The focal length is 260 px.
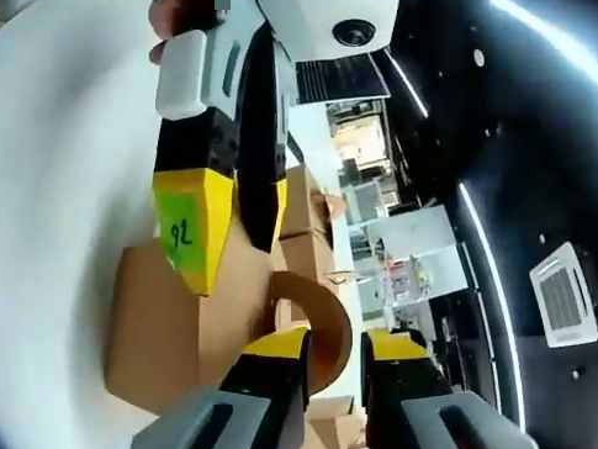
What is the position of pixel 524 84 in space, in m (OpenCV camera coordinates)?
(2.162, -1.369, 1.531)

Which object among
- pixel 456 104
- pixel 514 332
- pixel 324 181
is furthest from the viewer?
pixel 456 104

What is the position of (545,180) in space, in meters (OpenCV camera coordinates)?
(2.393, -0.397, 1.659)

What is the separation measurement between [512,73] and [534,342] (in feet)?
10.703

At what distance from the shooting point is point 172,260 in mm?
93

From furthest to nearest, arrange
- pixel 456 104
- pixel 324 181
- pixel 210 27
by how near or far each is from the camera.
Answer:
pixel 456 104 → pixel 324 181 → pixel 210 27

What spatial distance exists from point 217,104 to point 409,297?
410.7cm

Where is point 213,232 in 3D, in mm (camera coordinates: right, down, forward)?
(-31, 3, 91)

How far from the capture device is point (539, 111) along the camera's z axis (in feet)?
4.816

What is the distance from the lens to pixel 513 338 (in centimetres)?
250.2

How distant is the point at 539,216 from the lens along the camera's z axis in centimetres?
186.1

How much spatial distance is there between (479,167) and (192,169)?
4030 mm

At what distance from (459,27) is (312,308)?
3901 mm

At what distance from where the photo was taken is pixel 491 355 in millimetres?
3405

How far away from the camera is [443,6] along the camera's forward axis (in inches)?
88.68

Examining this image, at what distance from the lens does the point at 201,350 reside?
96 millimetres

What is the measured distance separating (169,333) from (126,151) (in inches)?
5.30

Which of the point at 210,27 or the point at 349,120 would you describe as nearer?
the point at 210,27

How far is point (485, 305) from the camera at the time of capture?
3716 mm

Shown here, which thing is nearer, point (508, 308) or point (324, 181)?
point (324, 181)

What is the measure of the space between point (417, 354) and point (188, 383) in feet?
0.315

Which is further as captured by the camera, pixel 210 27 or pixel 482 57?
pixel 482 57

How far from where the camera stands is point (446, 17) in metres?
2.326
